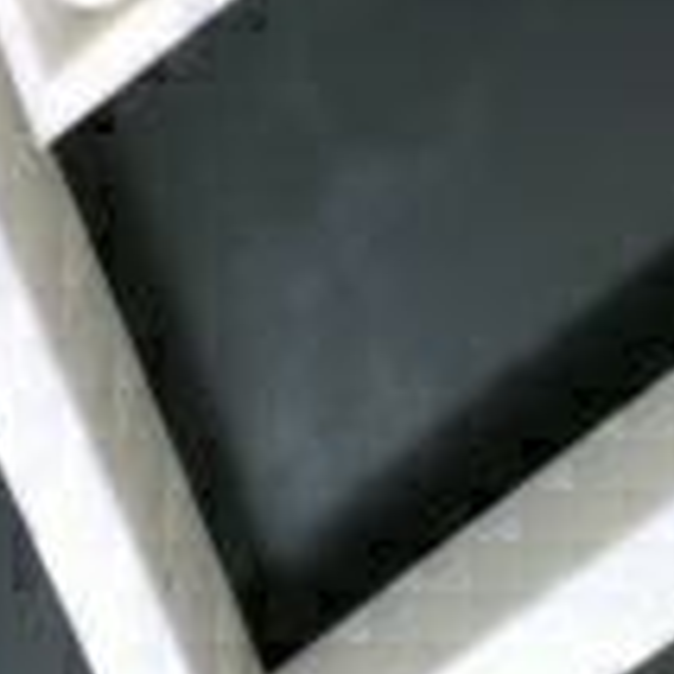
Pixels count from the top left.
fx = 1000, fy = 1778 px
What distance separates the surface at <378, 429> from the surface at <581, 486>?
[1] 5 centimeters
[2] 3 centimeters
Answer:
1
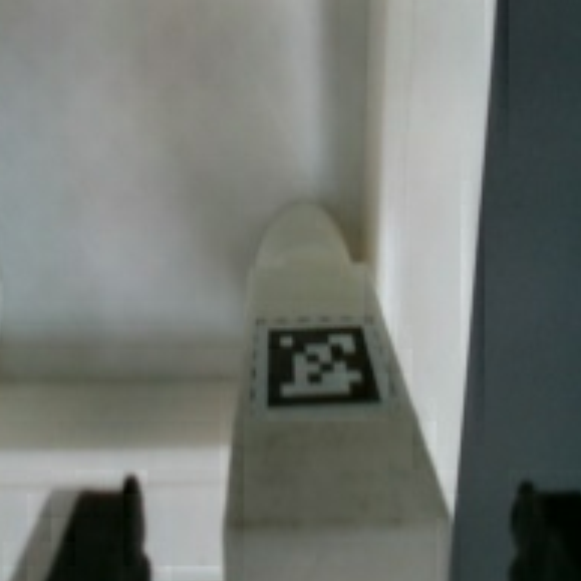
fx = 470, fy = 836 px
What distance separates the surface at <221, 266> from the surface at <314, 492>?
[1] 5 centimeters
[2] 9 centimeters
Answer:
2
